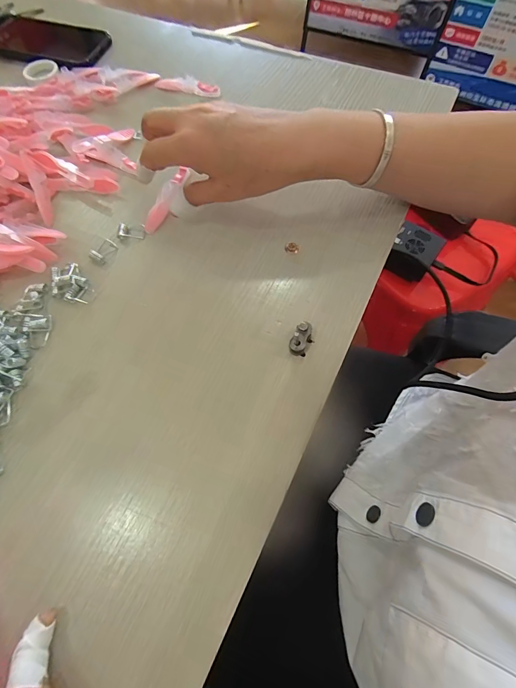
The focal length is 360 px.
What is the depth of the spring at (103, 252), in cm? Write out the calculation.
Edge pixels: (92, 261), (116, 242)
Actual size ~ 2.7 cm
Apparent size = sqrt((116 - 92)**2 + (261 - 242)**2) = 31 px
Depth = focal length * actual size / apparent size = 360 * 2.7 / 31 = 31.4 cm
